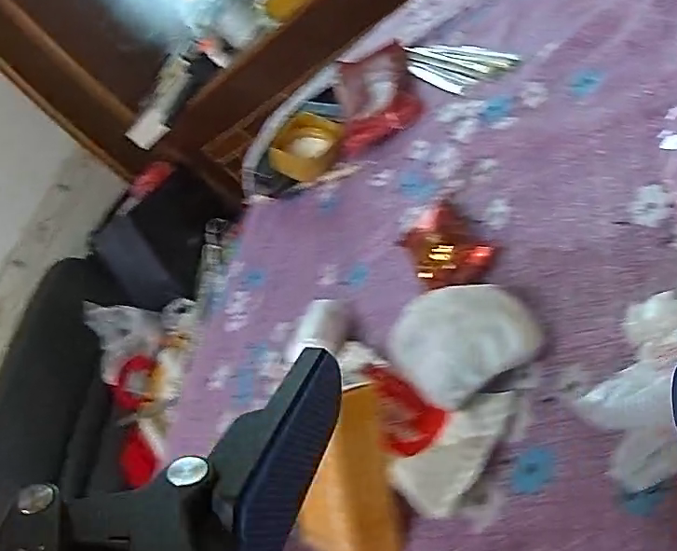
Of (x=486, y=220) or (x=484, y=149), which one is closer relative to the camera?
(x=486, y=220)

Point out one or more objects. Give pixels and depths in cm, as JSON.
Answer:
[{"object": "orange box", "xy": [353, 487], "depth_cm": 24.7}]

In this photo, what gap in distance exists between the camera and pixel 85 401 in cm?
134.6

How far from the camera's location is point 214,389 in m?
0.515

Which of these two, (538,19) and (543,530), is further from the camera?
(538,19)

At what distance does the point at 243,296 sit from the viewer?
57.2 centimetres

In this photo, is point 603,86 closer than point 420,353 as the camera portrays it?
No

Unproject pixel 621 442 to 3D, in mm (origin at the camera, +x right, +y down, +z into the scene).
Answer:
(109, 71, 204)

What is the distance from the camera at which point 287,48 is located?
97.7cm

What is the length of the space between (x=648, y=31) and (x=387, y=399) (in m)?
0.294

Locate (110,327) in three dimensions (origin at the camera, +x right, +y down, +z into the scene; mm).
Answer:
(-561, 136, 1313)

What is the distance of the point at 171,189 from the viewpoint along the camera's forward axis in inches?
55.30

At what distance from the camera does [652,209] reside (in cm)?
25.5

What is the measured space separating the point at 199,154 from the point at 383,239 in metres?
1.058

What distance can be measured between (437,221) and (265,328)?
8.42 inches

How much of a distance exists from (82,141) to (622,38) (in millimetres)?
1557

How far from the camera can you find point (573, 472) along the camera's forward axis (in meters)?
0.218

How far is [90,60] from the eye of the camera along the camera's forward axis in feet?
4.310
